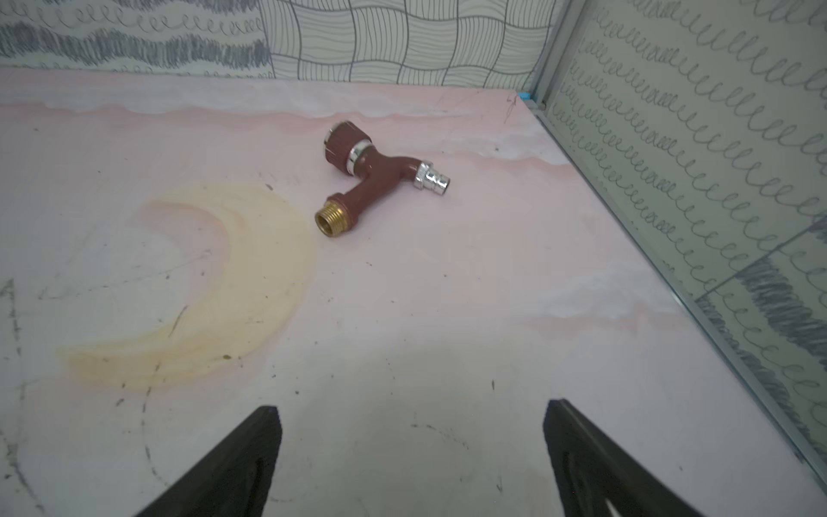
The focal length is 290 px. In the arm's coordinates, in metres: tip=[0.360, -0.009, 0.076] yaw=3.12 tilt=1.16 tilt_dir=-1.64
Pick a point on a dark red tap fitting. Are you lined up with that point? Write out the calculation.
Dark red tap fitting: at (371, 179)
Going straight down, the gripper lands at: (394, 449)
Gap right in the picture: about -0.030 m
Gap up in the picture: about 0.168 m
Picture right, in the arm's axes = (cos(yaw), sin(yaw)) = (cos(3.12), sin(3.12)) = (-1.000, 0.022)
Picture up, in the arm's axes = (-sin(yaw), cos(yaw)) = (-0.022, -1.000)
Move = gap right * picture right + gap up * picture up = -0.030 * (-1.000, 0.022) + 0.168 * (-0.022, -1.000) = (0.026, -0.169) m
New position = tip + move = (0.360, -0.009) + (0.026, -0.169) = (0.386, -0.178) m
Length of the move = sqrt(0.026^2 + (-0.169)^2) = 0.171 m
Lined up (within 0.02 m)? 0.171 >= 0.02, so no
